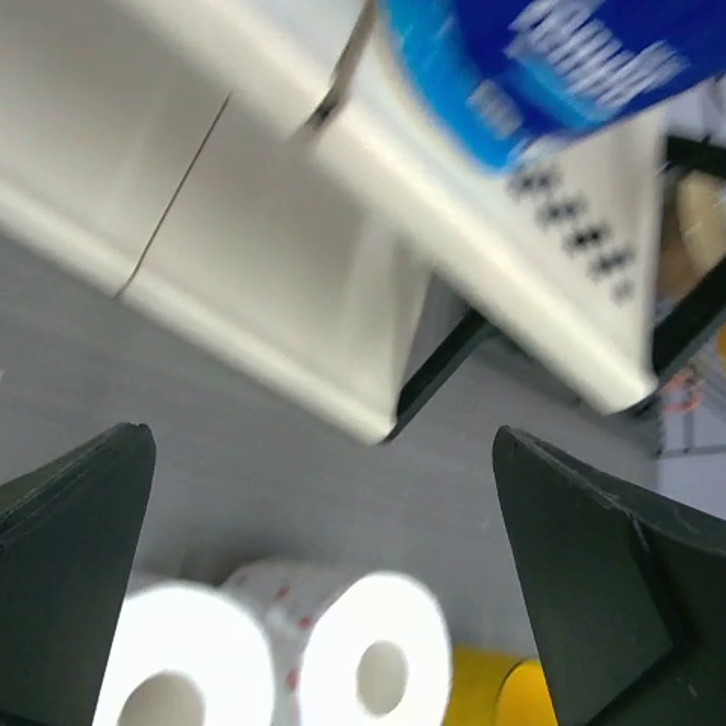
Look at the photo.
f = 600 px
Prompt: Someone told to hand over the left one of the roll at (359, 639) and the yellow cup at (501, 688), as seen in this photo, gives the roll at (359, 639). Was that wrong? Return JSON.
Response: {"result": "no"}

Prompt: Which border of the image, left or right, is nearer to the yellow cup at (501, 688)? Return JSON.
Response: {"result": "right"}

